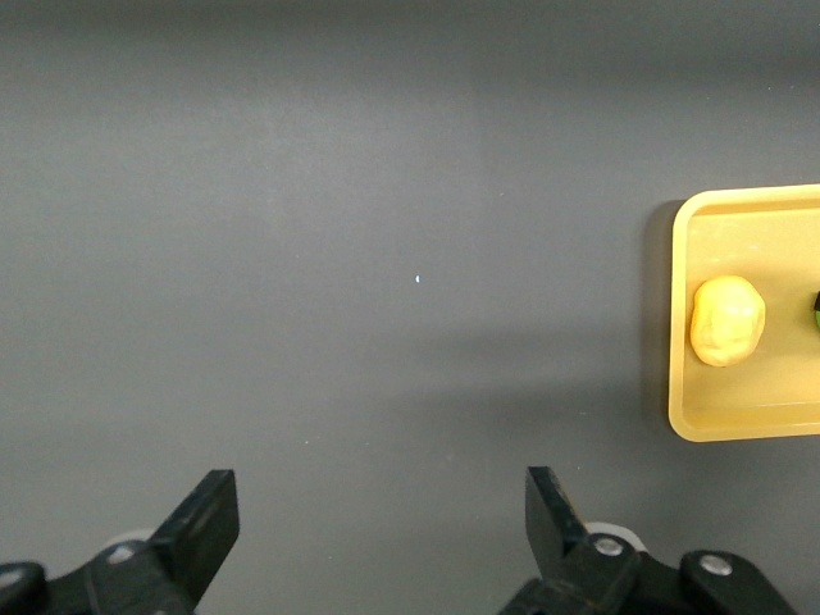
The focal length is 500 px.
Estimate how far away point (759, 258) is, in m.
0.520
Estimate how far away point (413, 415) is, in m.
0.546
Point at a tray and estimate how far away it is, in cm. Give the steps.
Location: (756, 233)
Endpoints: (744, 190), (744, 437)
Size in the image = 437 - 190 = 247 px
Actual size ≈ 26.1 cm
Depth = focal length * actual size / size in the image = 500 * 26.1 / 247 = 52.8 cm
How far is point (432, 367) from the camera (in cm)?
53.8
